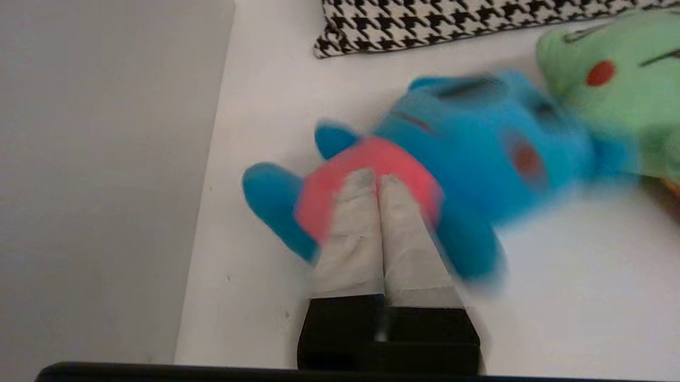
How much further away from here is the spot at 650,54 than the blue toy @ 478,154? (Unit: cm) Just the number. 2.9
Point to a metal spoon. metal spoon not visible
